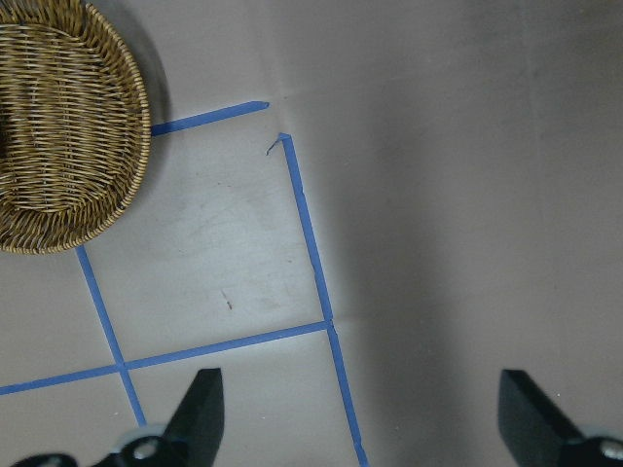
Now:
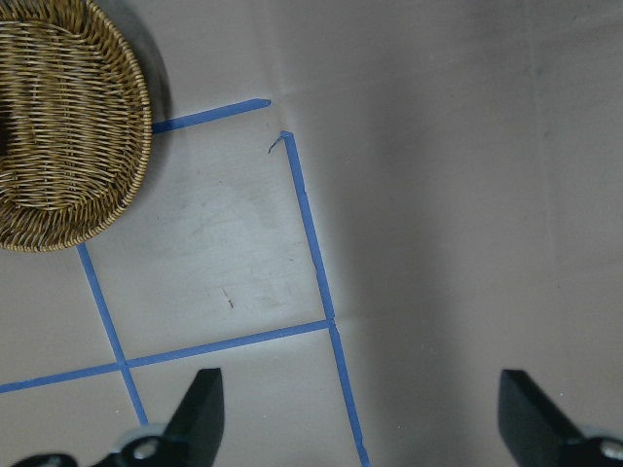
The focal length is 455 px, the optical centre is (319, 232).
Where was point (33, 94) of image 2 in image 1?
[32, 97]
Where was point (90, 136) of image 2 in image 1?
[88, 138]
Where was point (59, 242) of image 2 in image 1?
[58, 244]
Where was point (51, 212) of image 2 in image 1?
[50, 214]
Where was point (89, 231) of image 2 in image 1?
[88, 233]
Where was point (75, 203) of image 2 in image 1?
[74, 205]
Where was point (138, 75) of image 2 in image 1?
[137, 77]
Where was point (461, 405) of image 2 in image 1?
[460, 406]
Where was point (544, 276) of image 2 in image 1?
[542, 277]
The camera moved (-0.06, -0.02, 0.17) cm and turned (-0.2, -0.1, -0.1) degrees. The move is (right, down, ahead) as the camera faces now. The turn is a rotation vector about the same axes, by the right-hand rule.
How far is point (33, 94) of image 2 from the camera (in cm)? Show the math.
Same point in image 1: (32, 97)
Lens distortion: small
With the camera's turn undone = (32, 97) rotated by (0.2, 0.1, 0.1) degrees = (33, 95)
Disparity in y = 95 - 94 = 1 px, too small to triangulate
Depth: about 42.5 cm
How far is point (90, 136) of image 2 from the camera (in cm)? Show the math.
Same point in image 1: (88, 138)
Lens distortion: small
With the camera's turn undone = (88, 138) rotated by (0.2, 0.1, 0.1) degrees = (89, 136)
Disparity in x = 89 - 90 = -1 px, too small to triangulate
Depth: about 43.4 cm
